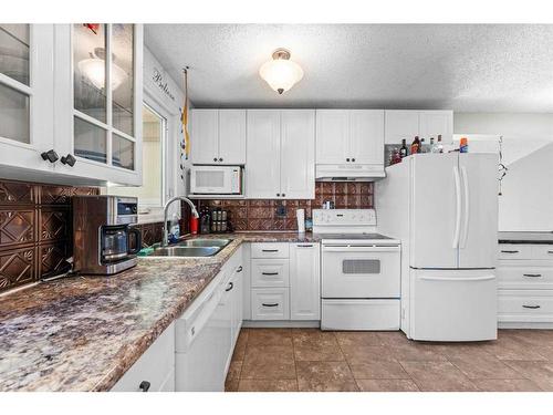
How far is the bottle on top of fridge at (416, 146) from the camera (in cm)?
281.2
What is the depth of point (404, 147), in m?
2.982
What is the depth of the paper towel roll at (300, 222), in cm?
334.2
